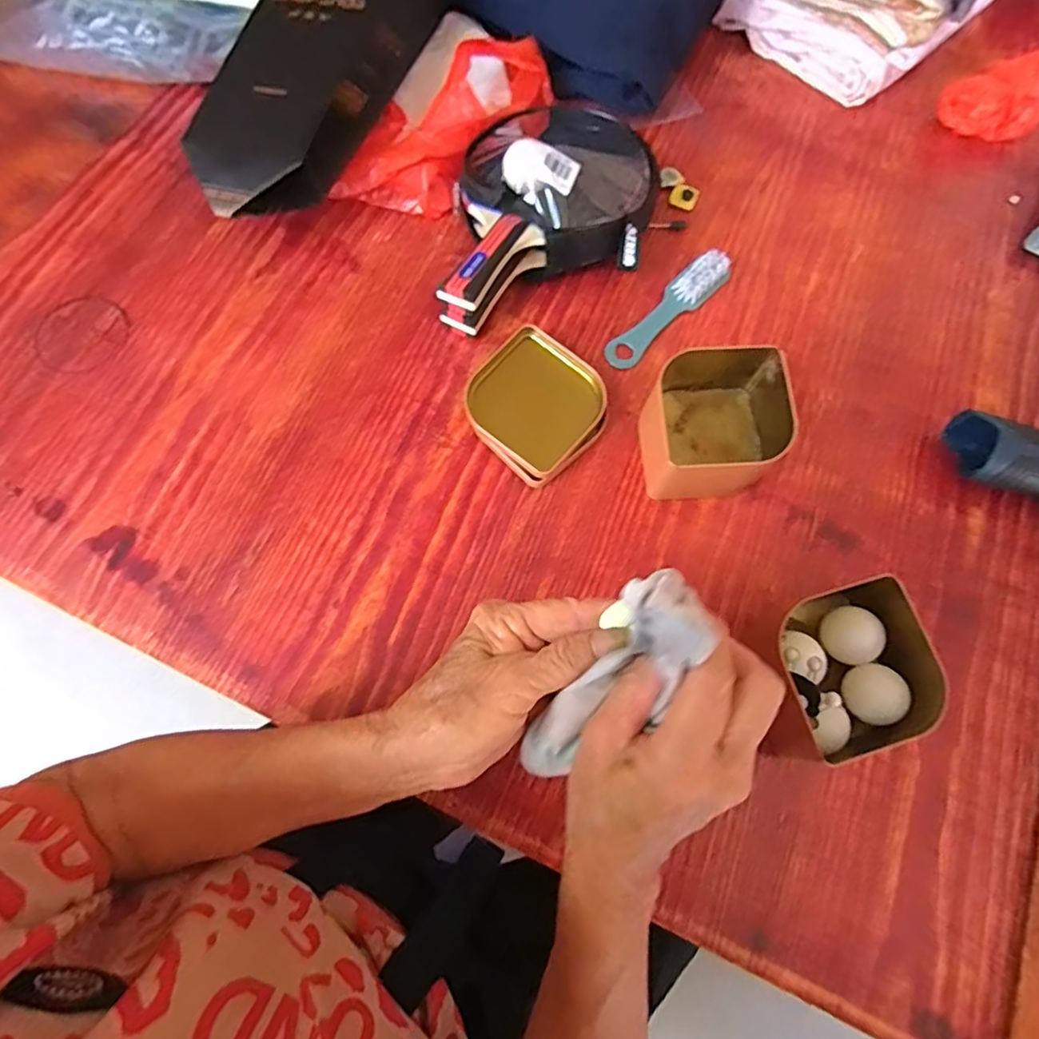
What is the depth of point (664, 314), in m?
0.497
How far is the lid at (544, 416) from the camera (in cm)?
46.4
